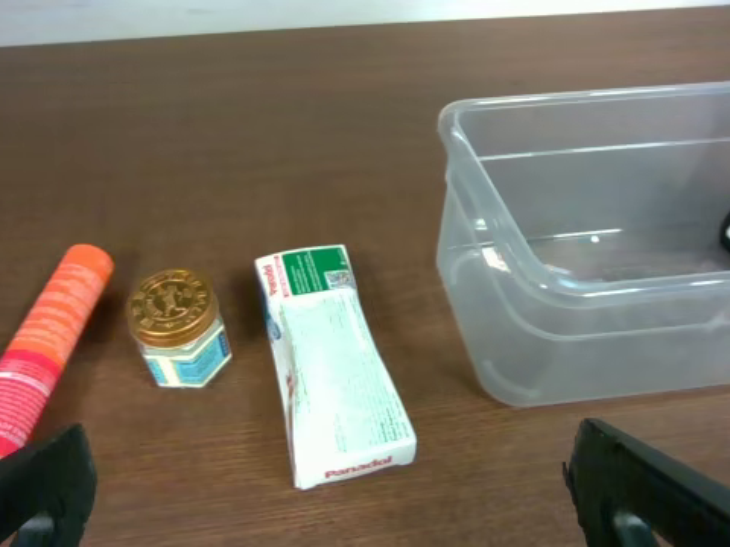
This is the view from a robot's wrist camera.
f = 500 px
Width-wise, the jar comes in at 3.9 cm.
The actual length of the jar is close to 5.9 cm.
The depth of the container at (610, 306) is 17.3 cm.
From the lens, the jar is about 22.3 cm away.
